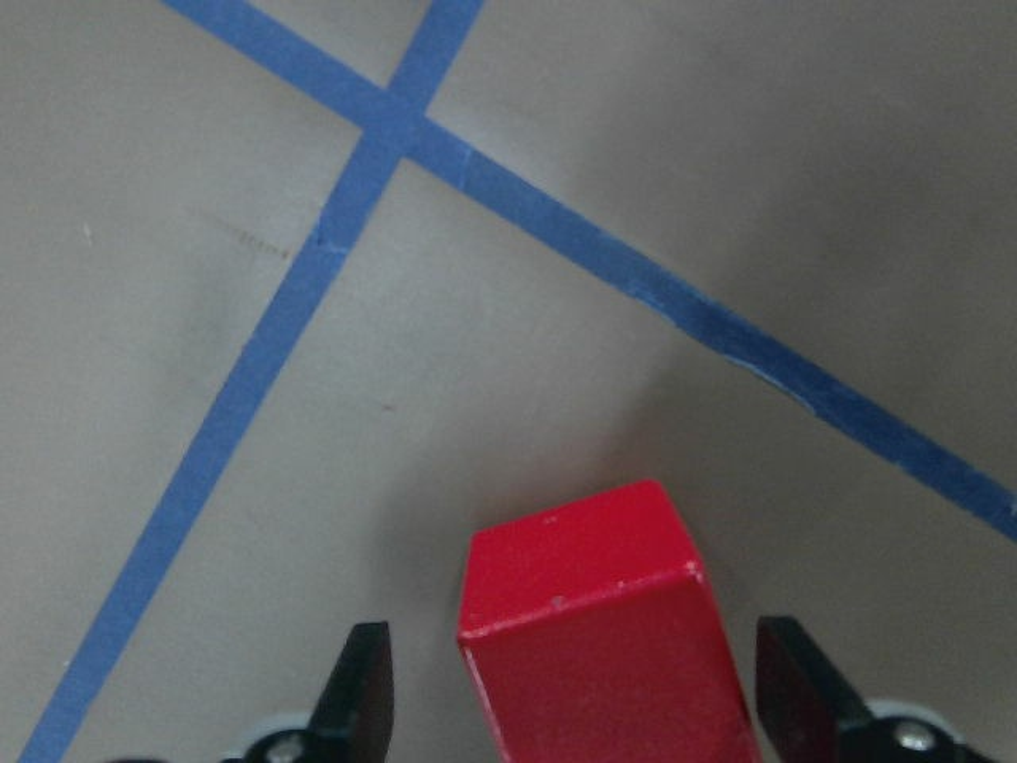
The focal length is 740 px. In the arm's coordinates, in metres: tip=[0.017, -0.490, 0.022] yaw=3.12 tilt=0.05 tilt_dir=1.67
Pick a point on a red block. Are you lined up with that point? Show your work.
Red block: at (595, 644)
Going straight down, the gripper lands at: (569, 648)
Error right in the image ≈ 0.003 m
Error up in the image ≈ 0.012 m
Image right, in the arm's axes = (cos(yaw), sin(yaw)) = (cos(3.12), sin(3.12)) = (-1.000, 0.022)
Image up, in the arm's axes = (-sin(yaw), cos(yaw)) = (-0.022, -1.000)
Move = error right × image right + error up × image up = 0.003 × (-1.000, 0.022) + 0.012 × (-0.022, -1.000) = (-0.003, -0.012) m
Target = tip + move = (0.017, -0.490) + (-0.003, -0.012) = (0.014, -0.502) m
Length of the move = √((-0.003)² + (-0.012)²) = 0.012 m
Lined up (within 0.02 m)? 0.012 < 0.02, so yes
